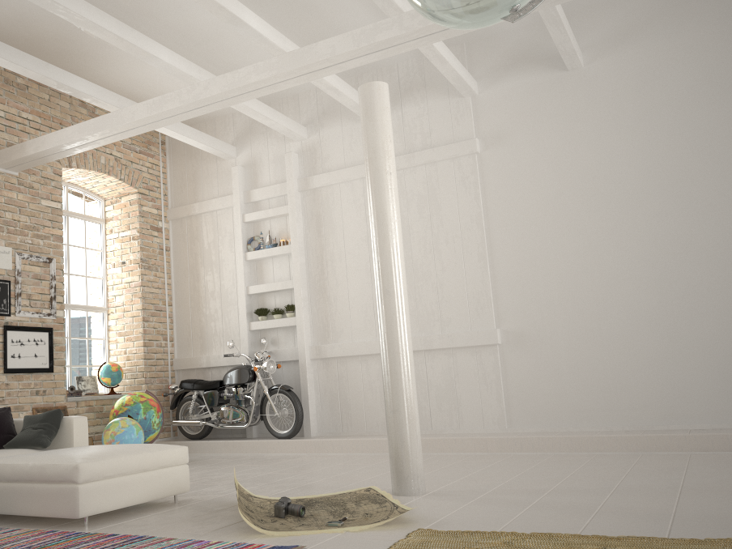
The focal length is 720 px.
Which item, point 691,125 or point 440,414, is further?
point 440,414

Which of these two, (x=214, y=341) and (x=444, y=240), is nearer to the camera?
(x=444, y=240)

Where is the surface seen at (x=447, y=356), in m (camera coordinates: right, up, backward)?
(0.93, -0.96, -8.68)

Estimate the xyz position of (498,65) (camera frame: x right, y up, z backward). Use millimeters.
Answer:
(1520, 2442, -8816)

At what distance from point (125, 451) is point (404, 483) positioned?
6.51ft

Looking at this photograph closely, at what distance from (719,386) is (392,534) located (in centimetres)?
492

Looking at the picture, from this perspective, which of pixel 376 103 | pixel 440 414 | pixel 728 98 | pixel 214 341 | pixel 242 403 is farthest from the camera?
pixel 214 341

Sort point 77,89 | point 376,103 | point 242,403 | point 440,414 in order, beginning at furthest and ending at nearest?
1. point 242,403
2. point 440,414
3. point 77,89
4. point 376,103

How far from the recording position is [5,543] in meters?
3.93

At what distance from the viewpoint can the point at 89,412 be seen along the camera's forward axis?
8560mm

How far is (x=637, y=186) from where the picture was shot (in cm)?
809

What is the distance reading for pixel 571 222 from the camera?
8313 millimetres

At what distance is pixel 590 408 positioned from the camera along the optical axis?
8038 mm

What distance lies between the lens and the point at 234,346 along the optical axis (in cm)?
911

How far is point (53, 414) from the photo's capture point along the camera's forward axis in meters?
5.66

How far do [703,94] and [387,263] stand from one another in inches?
174

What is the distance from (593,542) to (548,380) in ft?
15.5

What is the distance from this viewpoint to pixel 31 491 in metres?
4.46

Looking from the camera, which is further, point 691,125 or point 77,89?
point 691,125

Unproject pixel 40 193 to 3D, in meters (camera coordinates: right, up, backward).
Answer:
(-3.93, 0.99, -8.27)

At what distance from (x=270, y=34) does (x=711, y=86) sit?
4.49 metres

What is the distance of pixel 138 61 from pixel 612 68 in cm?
534

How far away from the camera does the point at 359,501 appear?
4896 mm
